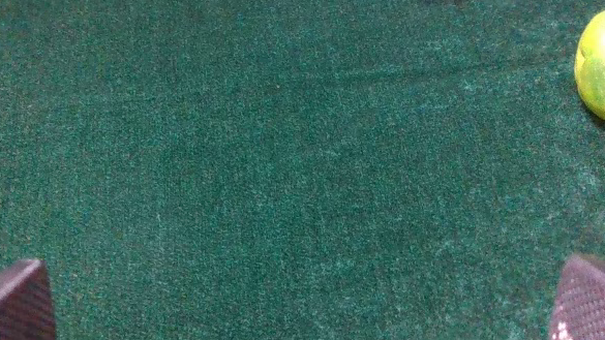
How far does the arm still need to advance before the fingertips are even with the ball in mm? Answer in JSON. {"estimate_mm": 302}
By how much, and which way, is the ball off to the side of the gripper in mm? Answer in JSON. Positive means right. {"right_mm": 200}
